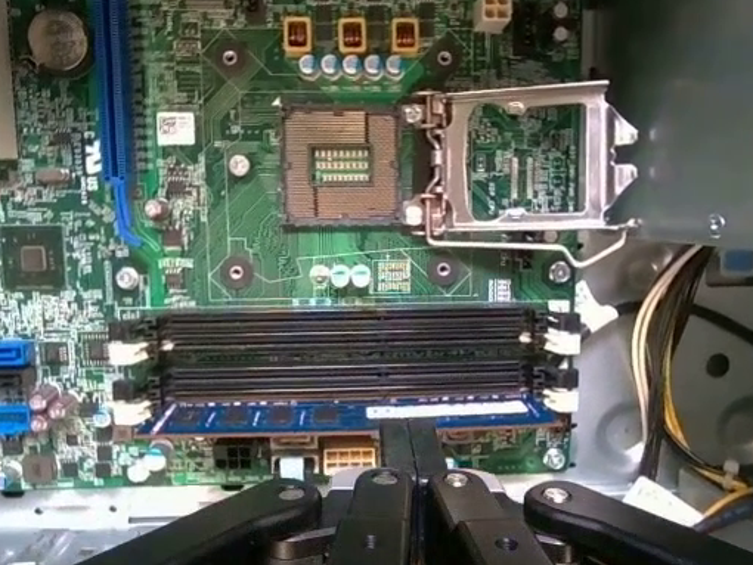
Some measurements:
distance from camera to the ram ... 7.7 inches
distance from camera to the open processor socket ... 8.2 inches
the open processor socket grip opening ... 1.6 inches
